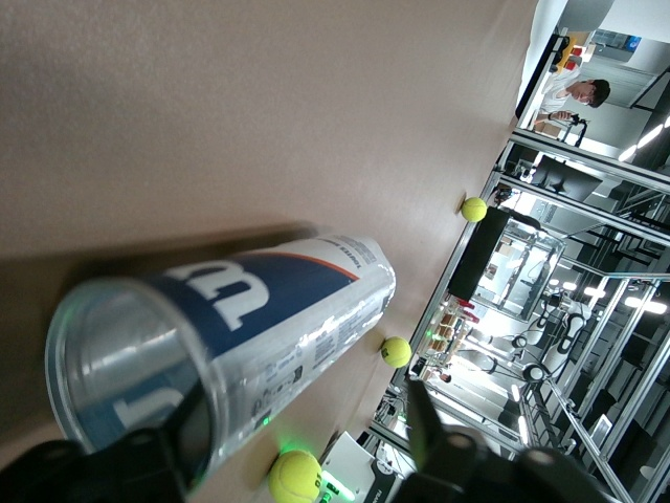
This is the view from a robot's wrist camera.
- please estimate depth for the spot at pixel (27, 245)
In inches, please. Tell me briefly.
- 4.7 in from the camera.
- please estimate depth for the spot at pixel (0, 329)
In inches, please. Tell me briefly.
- 4.9 in from the camera.
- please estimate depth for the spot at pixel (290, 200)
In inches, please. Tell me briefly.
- 9.9 in from the camera.
